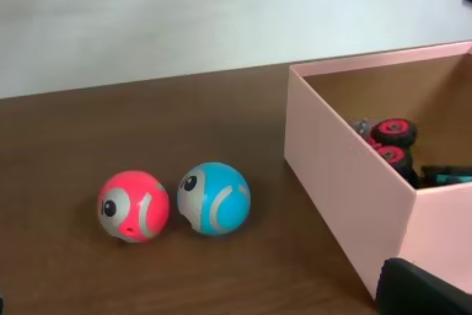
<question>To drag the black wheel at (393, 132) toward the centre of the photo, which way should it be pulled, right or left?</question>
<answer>left</answer>
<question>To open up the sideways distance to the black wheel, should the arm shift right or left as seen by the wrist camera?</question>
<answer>left</answer>
